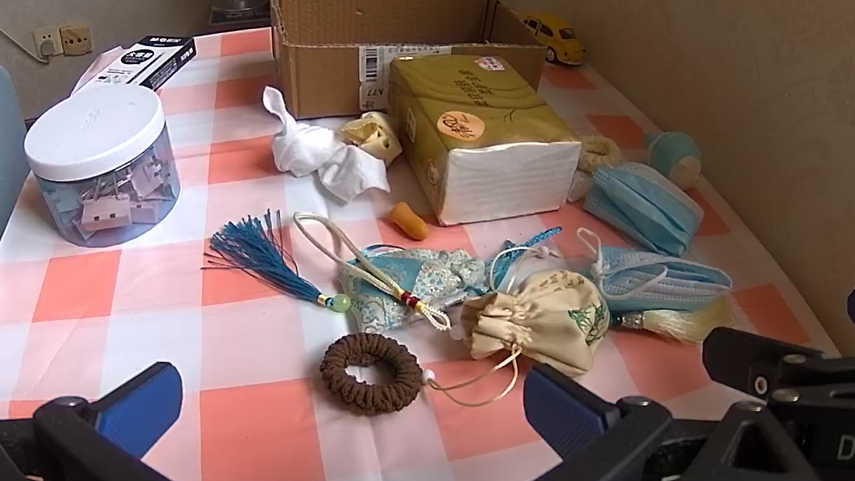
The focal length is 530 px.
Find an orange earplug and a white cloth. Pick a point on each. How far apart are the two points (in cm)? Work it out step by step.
Orange earplug: at (400, 217), depth: about 32.7 cm
White cloth: at (345, 169), depth: about 34.5 cm
Difference in the image plane: about 4.8 cm
Depth difference = 34.5 - 32.7 = 1.8 cm
Distance = sqrt(difference in the image plane^2 + depth difference^2) = sqrt(4.8^2 + 1.8^2) = 5.1 cm
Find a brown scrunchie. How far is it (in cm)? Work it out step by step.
Location: (365, 350)
Edge pixels: (326, 353), (417, 394)
Size in the image = sqrt((417 - 326)^2 + (394 - 353)^2) = 100 px
Actual size: about 4.8 cm
Depth = focal length * actual size / size in the image = 530 * 4.8 / 100 = 25.4 cm
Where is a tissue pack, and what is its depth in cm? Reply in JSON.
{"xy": [486, 150], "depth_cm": 30.0}
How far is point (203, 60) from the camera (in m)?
0.525
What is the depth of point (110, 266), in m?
0.311
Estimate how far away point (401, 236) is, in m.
0.331
